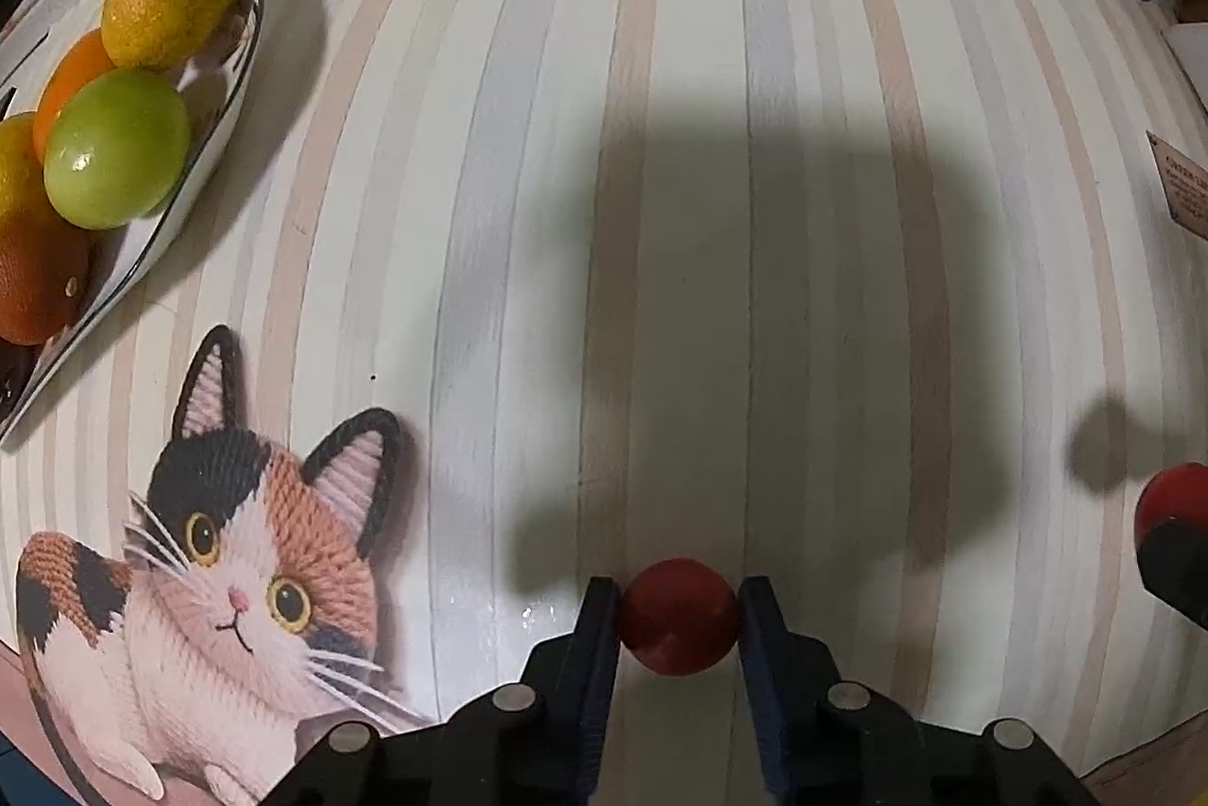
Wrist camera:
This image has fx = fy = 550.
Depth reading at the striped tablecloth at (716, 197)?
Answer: 13 centimeters.
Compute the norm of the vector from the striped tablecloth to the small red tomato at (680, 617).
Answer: 10 centimeters.
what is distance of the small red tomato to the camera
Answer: 11 centimeters.
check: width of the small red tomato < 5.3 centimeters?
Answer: Yes.
